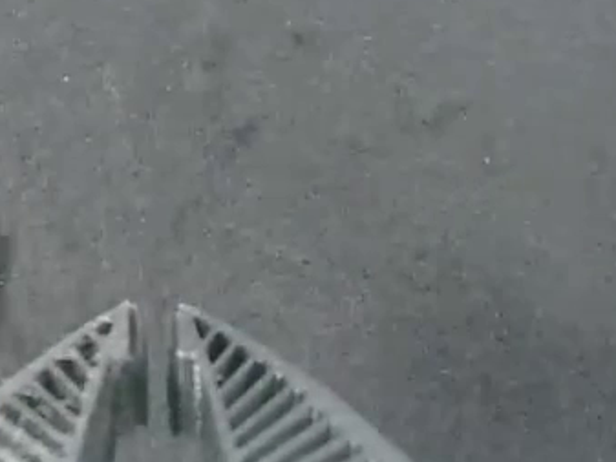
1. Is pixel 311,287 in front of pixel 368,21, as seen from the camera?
yes
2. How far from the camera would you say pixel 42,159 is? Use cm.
23.2 cm
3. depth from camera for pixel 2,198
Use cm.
22.6 cm
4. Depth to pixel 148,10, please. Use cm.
25.7 cm
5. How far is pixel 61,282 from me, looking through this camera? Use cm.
21.4 cm
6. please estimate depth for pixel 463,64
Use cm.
24.4 cm
